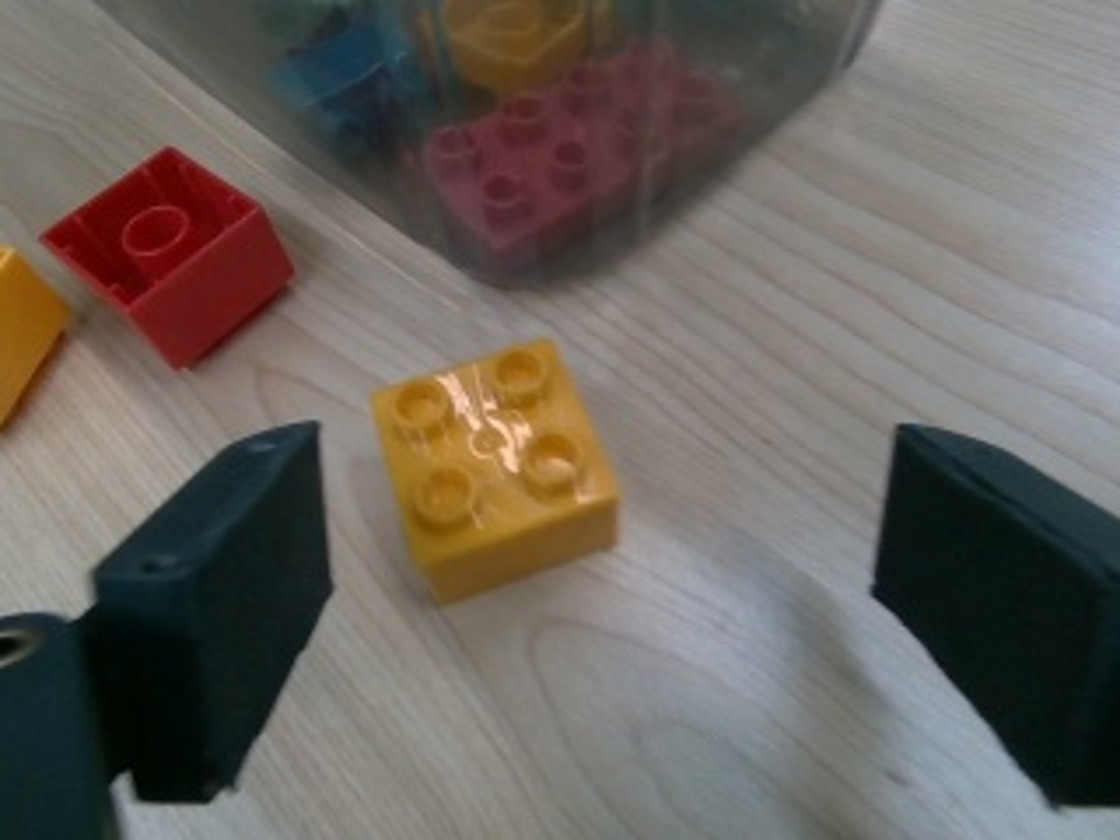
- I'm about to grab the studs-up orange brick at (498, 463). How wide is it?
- 3.1 centimetres
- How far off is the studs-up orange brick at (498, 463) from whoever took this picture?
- 11.6 centimetres
